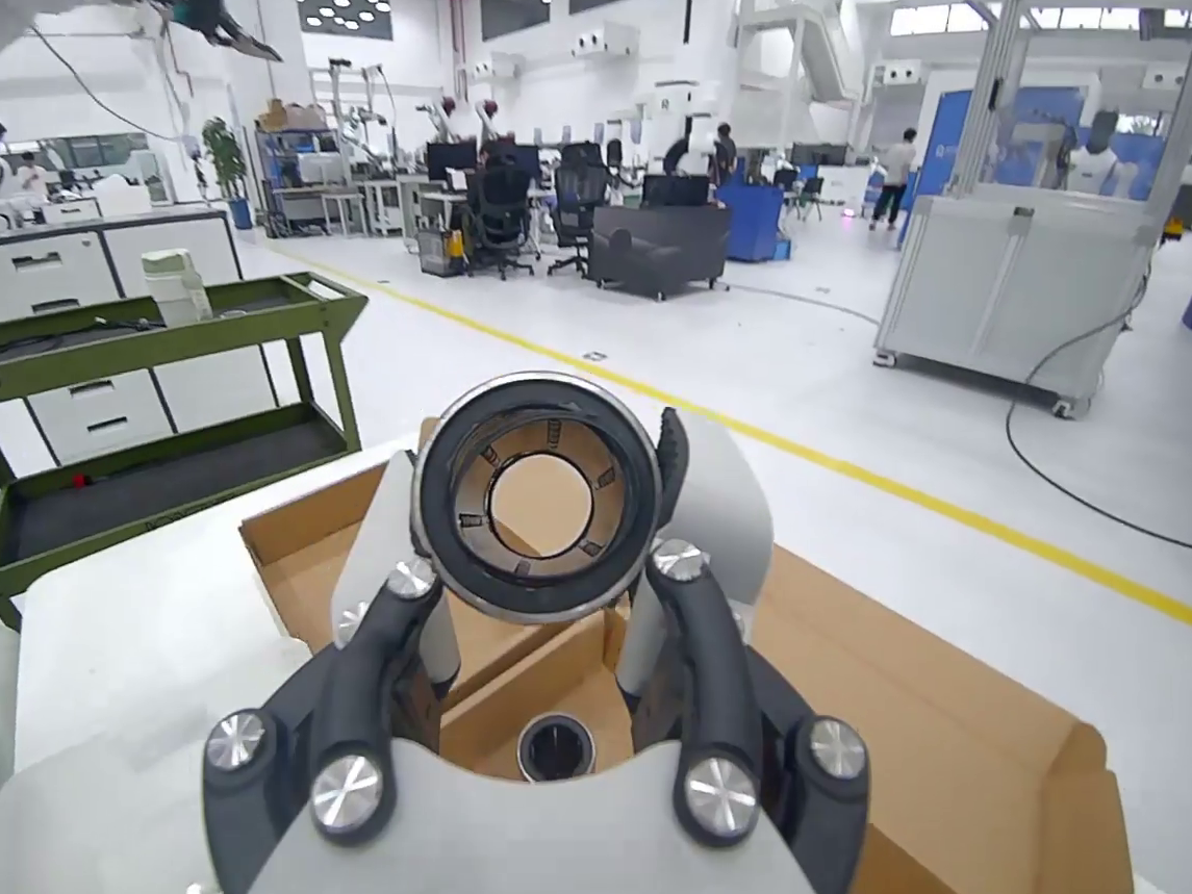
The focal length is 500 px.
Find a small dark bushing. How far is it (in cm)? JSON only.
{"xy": [554, 745], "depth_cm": 33.9}
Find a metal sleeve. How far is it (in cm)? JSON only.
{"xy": [537, 591], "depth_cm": 10.8}
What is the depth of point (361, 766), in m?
0.058
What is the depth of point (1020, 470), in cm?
179.7
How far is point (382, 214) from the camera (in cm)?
589.4
